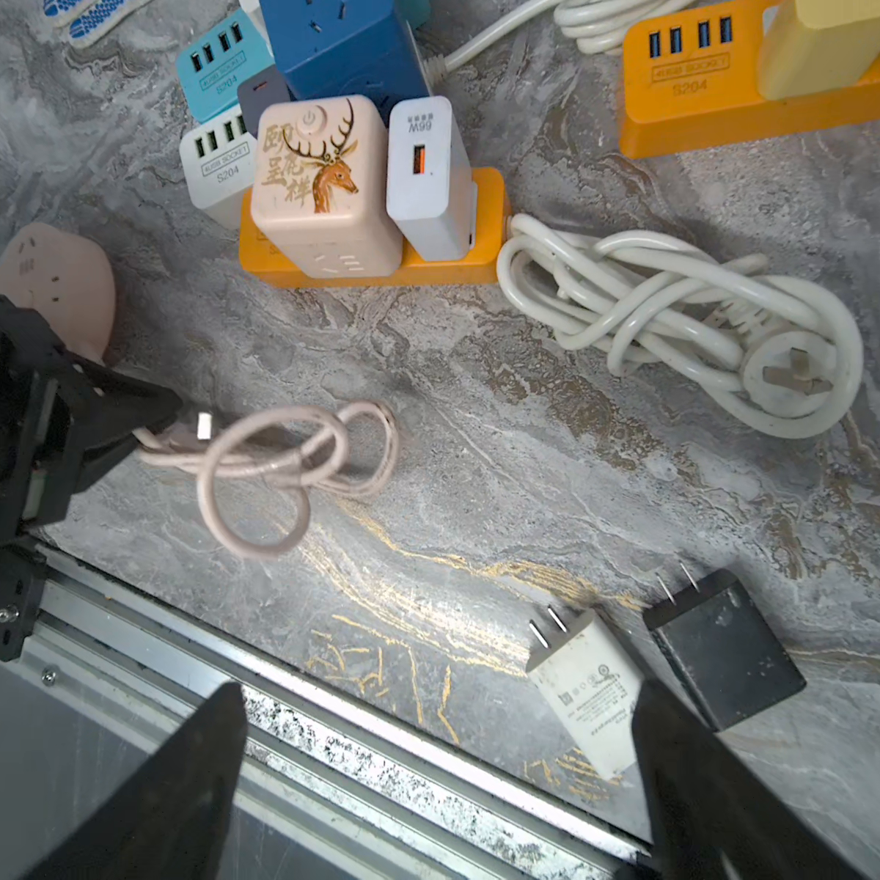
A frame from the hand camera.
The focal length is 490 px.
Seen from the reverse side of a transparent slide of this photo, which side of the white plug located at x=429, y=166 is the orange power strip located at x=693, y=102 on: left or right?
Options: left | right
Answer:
left
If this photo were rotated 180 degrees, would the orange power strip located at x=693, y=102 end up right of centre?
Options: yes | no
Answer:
no
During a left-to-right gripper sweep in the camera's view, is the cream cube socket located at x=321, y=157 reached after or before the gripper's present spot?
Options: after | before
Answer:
before
